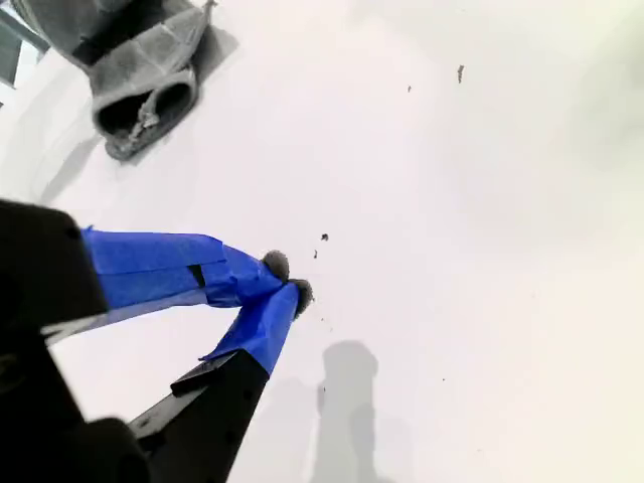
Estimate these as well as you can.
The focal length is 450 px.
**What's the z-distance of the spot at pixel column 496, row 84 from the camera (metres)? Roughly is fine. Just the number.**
0.17

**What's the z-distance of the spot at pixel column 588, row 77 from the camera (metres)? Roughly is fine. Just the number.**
0.15

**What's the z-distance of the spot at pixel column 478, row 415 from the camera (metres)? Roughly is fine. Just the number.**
0.14

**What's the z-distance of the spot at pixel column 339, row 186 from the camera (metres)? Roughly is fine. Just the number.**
0.20

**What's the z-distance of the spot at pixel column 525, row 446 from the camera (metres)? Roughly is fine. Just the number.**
0.13

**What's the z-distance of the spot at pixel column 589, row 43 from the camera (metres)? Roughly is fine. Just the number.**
0.15

